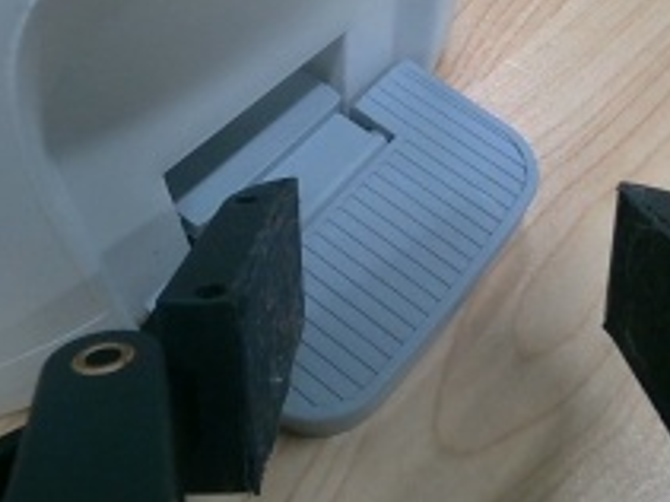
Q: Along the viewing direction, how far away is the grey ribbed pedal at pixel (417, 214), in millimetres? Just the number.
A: 123
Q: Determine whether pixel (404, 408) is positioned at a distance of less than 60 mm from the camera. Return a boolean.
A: false
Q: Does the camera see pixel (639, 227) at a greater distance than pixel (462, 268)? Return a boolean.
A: false
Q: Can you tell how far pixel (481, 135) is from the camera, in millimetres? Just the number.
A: 130
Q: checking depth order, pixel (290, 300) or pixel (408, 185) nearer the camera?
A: pixel (290, 300)
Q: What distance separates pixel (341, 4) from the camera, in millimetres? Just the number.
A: 111
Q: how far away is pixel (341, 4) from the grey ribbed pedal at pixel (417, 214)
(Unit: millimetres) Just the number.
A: 38
